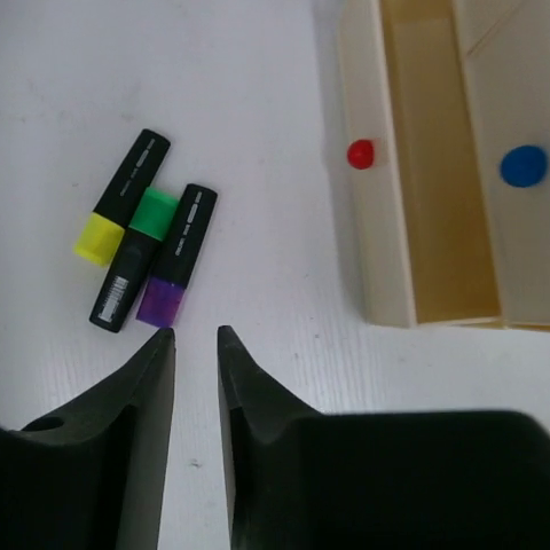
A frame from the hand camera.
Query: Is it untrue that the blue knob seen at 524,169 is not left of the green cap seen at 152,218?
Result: no
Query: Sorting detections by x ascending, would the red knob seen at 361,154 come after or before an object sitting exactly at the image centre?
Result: after
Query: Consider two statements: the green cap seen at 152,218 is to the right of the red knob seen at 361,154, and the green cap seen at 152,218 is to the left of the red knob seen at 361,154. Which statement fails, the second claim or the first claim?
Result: the first claim
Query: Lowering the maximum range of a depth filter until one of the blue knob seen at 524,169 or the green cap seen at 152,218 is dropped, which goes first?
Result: the green cap
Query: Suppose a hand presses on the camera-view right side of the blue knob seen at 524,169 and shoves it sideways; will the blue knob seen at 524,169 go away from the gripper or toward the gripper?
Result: toward the gripper
